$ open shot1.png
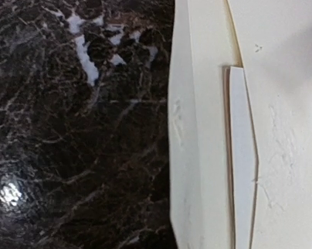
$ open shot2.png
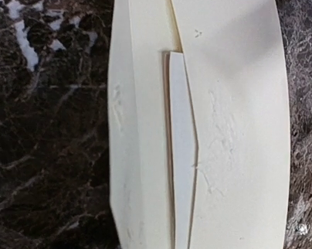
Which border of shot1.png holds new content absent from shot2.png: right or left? left
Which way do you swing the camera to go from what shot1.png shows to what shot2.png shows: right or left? right
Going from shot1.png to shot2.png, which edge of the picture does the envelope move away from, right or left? right
